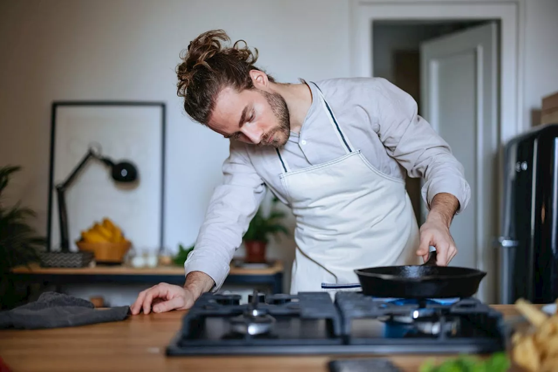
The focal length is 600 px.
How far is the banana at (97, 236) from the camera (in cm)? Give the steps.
Edge pixels: (81, 238), (107, 237)
Actual size ≈ 14.8 cm
Size in pixels = sqrt((107 - 81)^2 + (238 - 237)^2) = 26 px
Depth = focal length * actual size / size in pixels = 600 * 14.8 / 26 = 341.5 cm
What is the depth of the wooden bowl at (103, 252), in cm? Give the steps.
Edge pixels: (77, 246), (131, 246)
Actual size ≈ 30.1 cm
Size in pixels = 131 - 77 = 54 px
Depth = focal length * actual size / size in pixels = 600 * 30.1 / 54 = 334.4 cm
